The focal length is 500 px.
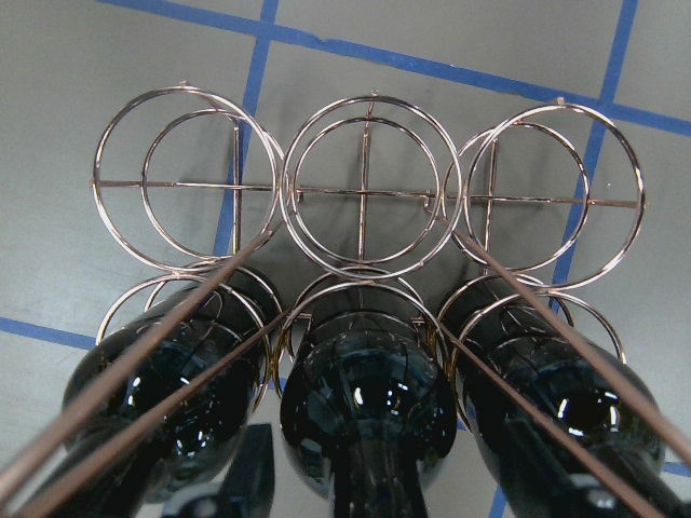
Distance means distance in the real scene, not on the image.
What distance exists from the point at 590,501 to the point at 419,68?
0.959ft

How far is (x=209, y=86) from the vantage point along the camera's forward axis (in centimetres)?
33.8

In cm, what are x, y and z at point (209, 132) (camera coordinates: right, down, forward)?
(-9.7, -8.5, 34.2)

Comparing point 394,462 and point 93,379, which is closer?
point 394,462

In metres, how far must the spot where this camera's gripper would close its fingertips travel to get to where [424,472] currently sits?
0.016

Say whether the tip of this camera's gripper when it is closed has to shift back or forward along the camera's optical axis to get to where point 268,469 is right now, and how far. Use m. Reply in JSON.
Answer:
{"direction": "back", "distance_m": 0.022}

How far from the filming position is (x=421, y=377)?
174mm

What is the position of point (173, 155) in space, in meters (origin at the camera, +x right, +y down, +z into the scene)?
(-0.123, -0.069, 0.343)

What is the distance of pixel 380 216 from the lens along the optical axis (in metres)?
0.347

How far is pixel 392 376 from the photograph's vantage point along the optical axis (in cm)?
17.0

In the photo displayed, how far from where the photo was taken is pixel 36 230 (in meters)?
0.349

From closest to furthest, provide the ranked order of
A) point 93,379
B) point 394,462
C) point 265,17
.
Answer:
point 394,462 → point 93,379 → point 265,17

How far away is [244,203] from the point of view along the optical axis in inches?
13.64

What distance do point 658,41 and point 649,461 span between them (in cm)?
29.3

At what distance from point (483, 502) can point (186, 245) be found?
28.7 cm

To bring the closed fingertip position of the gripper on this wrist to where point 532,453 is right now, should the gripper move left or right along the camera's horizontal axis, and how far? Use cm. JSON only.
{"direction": "right", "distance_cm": 3.6}

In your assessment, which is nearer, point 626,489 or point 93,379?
point 626,489

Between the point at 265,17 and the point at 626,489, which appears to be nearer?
the point at 626,489

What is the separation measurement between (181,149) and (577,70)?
274mm

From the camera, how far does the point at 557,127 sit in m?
0.341

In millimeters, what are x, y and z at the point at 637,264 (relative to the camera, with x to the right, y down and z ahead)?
(201, 6, 351)

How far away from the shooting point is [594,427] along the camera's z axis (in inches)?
6.90

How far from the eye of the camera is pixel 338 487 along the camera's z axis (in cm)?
13.2

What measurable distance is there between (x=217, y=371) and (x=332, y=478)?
68 mm

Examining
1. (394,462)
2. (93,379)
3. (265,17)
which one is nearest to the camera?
(394,462)

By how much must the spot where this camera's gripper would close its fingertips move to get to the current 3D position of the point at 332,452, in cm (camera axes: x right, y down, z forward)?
(-1.7, 0.2, -0.2)

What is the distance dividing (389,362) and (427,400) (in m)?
0.018
